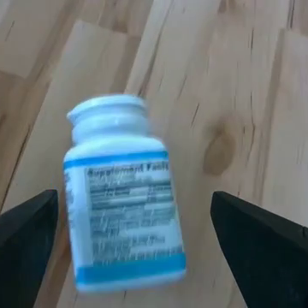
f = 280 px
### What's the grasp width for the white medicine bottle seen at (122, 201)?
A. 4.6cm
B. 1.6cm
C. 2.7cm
A.

